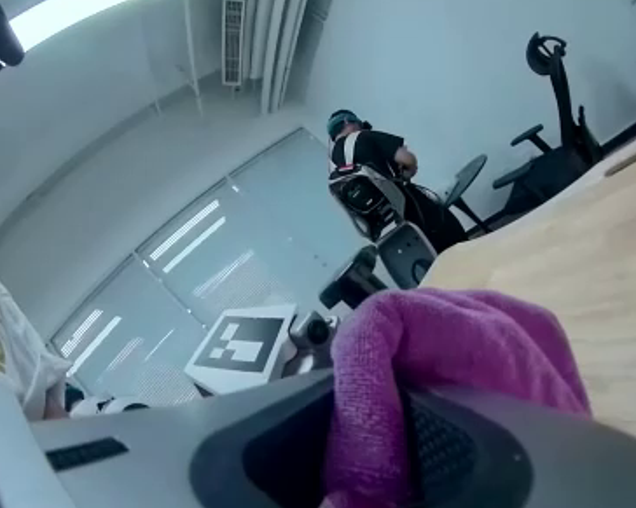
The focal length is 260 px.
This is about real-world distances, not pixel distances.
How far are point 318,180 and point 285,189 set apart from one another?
1.208 feet

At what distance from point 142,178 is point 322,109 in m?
2.016

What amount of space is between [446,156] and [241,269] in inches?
83.23

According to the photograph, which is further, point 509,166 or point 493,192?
point 493,192

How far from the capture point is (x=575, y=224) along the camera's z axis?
1.051 feet

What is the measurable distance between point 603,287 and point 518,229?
33.1 cm

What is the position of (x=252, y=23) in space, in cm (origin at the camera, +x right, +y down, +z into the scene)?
(-63.9, -192.9, 181.2)

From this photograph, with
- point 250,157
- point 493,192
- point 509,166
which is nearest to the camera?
point 509,166

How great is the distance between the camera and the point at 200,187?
2499 mm

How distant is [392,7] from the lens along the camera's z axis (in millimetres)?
1515

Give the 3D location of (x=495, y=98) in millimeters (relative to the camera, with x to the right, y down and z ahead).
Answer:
(1260, -1151, 1471)

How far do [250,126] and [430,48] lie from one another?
1985 millimetres

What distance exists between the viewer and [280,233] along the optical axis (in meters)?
2.555

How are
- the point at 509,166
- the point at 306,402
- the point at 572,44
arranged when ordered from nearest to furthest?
the point at 306,402 < the point at 572,44 < the point at 509,166

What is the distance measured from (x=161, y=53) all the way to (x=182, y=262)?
193.7 centimetres

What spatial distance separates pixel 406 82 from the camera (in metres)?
1.887

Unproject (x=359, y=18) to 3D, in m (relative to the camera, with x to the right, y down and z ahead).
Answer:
(0.267, -2.004, 1.756)

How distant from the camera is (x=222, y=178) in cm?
256.3

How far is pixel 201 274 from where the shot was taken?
2338mm

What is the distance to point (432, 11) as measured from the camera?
4.406 ft

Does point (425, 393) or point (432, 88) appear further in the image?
point (432, 88)

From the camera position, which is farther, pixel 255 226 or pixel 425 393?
pixel 255 226

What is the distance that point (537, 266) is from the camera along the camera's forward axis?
361 mm
